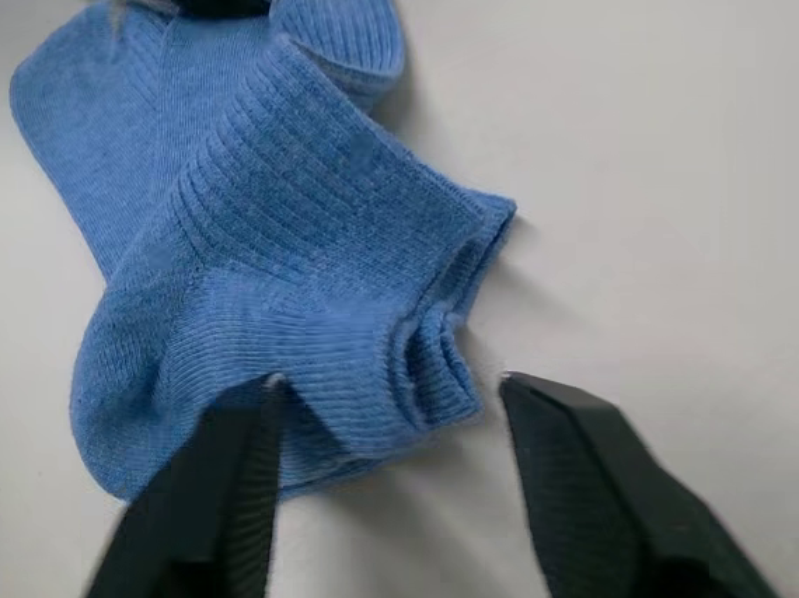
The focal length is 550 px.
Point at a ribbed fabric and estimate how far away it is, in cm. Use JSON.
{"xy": [264, 231], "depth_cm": 11.3}
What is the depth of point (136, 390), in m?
0.117
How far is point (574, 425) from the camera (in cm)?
7.3
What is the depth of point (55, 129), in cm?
17.3
